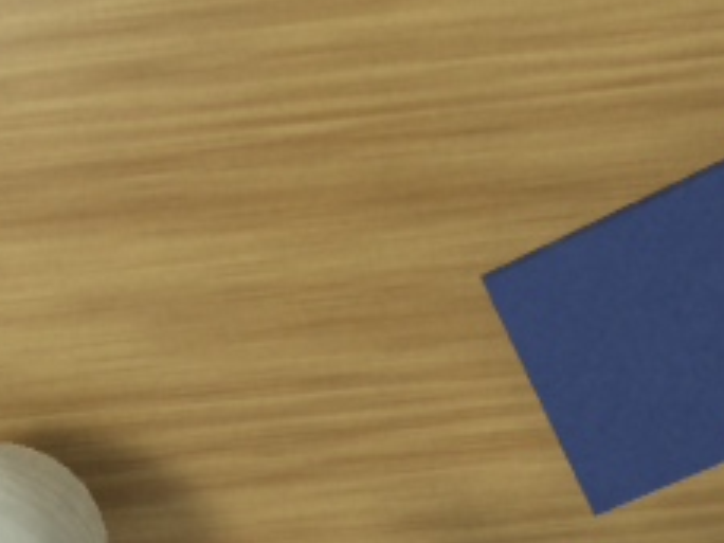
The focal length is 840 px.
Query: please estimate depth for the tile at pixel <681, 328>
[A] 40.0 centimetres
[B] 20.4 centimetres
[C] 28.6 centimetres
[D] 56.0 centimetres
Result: B
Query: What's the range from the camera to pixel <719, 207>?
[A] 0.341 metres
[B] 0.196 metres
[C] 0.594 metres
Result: B
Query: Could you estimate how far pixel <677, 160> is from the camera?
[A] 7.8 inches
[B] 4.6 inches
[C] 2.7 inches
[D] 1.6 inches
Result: A
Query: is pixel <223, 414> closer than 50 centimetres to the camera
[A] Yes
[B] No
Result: A
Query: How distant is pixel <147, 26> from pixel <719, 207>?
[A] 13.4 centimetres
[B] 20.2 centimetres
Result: A
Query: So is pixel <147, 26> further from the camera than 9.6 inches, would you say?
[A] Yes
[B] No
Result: B
